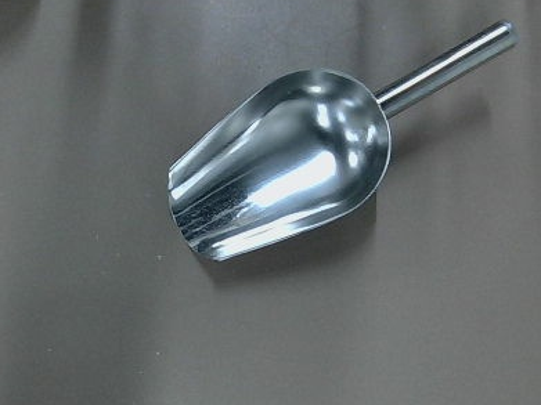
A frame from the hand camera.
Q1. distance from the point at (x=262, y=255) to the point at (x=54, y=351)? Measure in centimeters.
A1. about 14.9 centimetres

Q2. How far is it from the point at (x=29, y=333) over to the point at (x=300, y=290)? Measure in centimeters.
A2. about 17.9 centimetres

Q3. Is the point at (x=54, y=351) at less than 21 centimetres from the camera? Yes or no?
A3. no

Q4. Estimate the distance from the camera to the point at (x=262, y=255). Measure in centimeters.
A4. about 42.4 centimetres

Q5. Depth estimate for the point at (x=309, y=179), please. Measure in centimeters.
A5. about 41.2 centimetres

